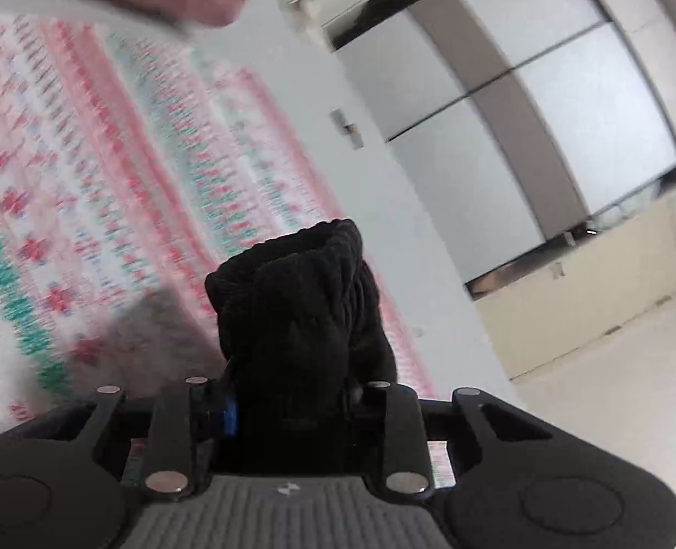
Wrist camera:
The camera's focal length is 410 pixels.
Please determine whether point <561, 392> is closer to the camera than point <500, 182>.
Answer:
no
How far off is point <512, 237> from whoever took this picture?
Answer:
77.5 in
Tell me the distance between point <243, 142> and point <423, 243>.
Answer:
29.1 in
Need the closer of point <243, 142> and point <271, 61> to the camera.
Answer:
point <243, 142>
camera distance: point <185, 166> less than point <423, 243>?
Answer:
yes
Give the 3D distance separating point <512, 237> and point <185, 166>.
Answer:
77.6 in
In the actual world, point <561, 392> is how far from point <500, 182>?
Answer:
56.8 in
